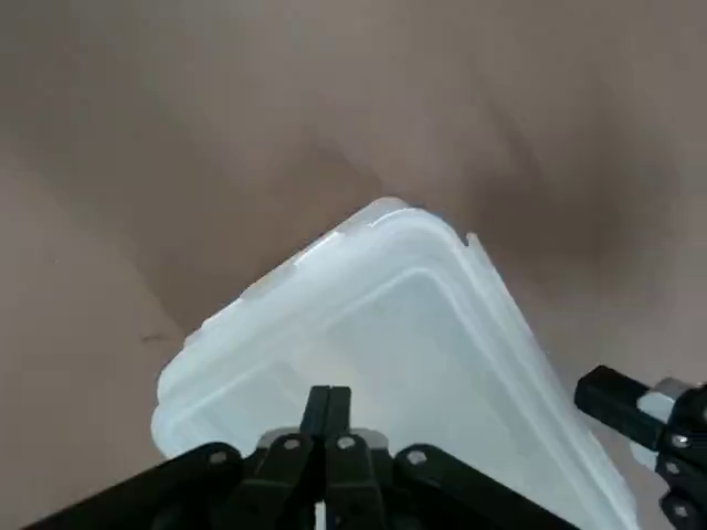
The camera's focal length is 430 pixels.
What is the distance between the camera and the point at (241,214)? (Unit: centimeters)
27.8 cm
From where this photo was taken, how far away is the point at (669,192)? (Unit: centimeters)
28.0 cm
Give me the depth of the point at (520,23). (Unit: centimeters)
25.0 cm
